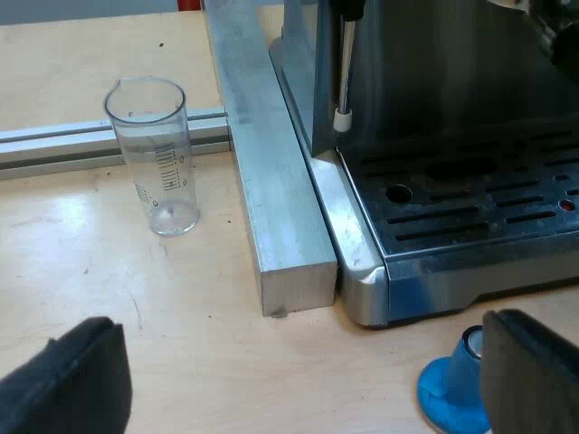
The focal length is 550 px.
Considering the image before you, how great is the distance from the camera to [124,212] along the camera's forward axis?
45.3cm

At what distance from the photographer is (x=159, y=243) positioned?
1.413 ft

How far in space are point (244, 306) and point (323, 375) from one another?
0.251 ft

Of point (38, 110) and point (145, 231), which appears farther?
point (38, 110)

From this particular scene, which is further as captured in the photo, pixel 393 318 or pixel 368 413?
pixel 393 318

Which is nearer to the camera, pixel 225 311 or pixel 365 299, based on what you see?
pixel 365 299

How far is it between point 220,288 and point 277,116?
156mm

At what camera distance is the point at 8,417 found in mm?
78

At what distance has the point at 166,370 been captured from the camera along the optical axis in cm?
35.8

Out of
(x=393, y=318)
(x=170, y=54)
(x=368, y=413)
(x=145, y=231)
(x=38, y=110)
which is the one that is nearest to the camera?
(x=368, y=413)

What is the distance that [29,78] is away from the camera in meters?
0.582

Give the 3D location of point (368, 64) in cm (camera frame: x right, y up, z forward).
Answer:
(4.8, 11.2, 37.1)

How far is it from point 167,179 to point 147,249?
0.066 metres

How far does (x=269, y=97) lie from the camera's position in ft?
1.568

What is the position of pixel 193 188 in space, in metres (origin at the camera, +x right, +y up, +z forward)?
(-0.080, 0.032, 0.421)

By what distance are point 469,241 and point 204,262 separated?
0.632 ft

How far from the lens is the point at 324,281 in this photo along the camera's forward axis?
0.368 metres

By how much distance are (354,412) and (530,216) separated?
17.8cm

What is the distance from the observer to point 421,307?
0.365 meters

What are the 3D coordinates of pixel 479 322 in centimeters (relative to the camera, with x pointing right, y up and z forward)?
(12.7, -6.4, 38.4)

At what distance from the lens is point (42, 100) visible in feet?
1.820

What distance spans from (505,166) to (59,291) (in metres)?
0.340

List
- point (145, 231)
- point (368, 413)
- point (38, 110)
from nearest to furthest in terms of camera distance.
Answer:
1. point (368, 413)
2. point (145, 231)
3. point (38, 110)
